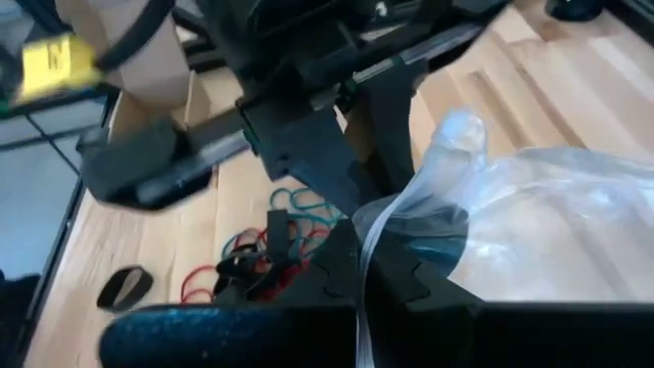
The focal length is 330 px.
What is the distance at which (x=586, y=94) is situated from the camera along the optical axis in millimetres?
367

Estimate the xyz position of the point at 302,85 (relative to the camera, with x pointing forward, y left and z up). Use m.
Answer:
(0.123, 0.008, 0.036)

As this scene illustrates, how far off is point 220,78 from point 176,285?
0.32 meters

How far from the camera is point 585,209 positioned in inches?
11.51

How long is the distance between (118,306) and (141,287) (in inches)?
0.98

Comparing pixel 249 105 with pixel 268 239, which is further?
pixel 268 239

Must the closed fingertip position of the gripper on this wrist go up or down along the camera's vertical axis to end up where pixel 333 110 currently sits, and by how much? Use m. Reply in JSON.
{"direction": "up", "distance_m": 0.045}

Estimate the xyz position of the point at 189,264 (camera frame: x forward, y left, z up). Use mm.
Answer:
(340, 140, -84)

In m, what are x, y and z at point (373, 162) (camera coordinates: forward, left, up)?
(0.142, -0.021, 0.009)

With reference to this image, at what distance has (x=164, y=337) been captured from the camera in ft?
0.12

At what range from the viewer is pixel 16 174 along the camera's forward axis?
1.72 metres

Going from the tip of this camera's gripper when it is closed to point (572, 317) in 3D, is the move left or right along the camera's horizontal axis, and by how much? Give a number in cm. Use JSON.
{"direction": "right", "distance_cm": 1.6}

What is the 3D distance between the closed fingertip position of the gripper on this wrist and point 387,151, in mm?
42

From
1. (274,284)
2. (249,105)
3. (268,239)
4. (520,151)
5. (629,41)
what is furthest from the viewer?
(629,41)

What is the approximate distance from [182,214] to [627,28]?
23.17 inches

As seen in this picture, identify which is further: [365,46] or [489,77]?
[489,77]

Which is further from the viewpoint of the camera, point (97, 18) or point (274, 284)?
point (97, 18)

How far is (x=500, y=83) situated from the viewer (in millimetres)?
401

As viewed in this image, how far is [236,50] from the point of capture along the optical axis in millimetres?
123

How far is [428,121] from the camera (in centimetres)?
38.9

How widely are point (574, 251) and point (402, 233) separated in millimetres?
239

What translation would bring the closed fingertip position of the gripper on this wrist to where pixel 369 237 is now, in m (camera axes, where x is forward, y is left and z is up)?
(-0.021, -0.001, 0.004)

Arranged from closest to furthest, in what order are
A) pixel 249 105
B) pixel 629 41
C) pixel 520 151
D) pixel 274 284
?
pixel 249 105, pixel 274 284, pixel 520 151, pixel 629 41

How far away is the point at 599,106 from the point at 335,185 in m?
0.38

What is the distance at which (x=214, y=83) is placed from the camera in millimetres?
504

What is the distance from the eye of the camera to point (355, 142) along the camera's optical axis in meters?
0.15

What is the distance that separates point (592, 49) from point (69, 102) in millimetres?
765
